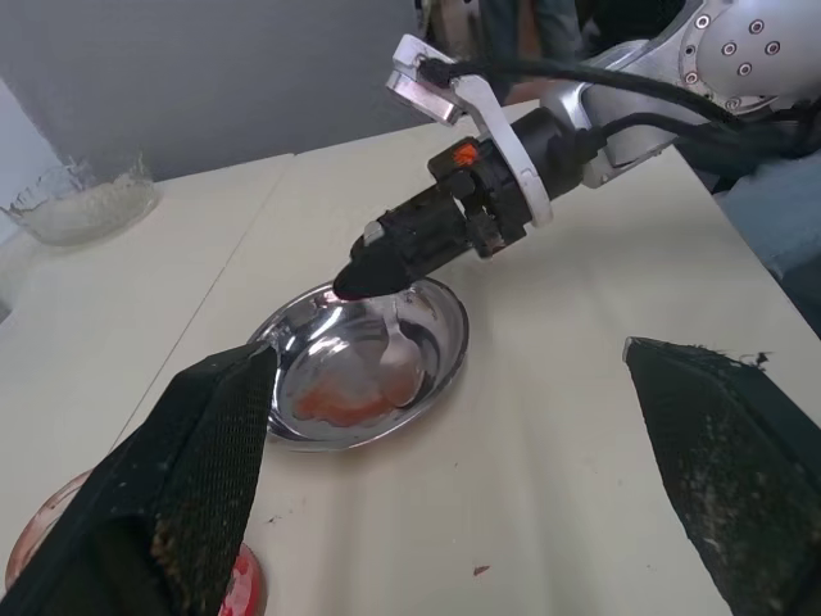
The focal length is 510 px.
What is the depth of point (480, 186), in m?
0.242
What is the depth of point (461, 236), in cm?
26.2
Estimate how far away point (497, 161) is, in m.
0.239
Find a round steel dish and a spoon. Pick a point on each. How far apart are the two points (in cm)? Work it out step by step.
Round steel dish: pixel (329, 404), depth ~ 28.8 cm
Spoon: pixel (400, 365), depth ~ 29.4 cm
Gap in the image plane ~ 4.6 cm
Depth gap = 29.4 - 28.8 = 0.6 cm
Distance = sqrt(gap in the image plane**2 + depth gap**2) = sqrt(4.6**2 + 0.6**2) = 4.6 cm
